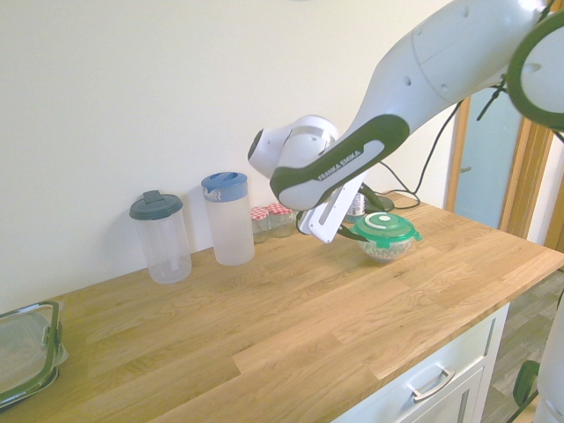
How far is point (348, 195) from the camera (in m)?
0.760
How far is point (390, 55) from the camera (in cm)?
44.2
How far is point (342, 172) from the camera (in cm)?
51.4
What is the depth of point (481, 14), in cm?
36.2
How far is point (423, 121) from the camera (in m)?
0.454
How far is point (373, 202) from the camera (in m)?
0.797
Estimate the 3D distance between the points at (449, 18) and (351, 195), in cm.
41.8
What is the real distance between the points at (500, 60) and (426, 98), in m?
0.082
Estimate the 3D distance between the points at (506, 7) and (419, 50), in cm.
9.2
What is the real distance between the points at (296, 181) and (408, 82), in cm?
21.3
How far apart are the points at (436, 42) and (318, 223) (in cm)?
42.0
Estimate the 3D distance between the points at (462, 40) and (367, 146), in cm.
15.6
